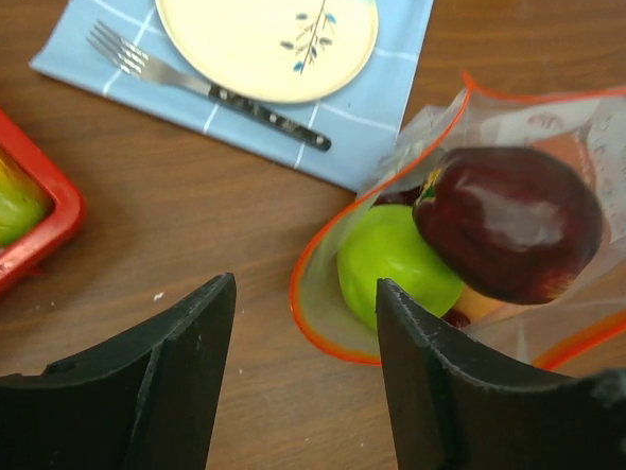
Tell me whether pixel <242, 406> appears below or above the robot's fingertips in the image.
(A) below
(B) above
A

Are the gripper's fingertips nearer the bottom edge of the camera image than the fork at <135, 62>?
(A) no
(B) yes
B

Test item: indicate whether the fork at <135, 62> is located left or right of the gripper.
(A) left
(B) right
A

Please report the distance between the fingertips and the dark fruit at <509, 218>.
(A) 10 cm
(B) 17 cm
A

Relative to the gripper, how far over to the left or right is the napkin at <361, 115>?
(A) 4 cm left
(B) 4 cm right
B

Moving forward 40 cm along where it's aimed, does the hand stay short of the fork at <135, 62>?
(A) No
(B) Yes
A

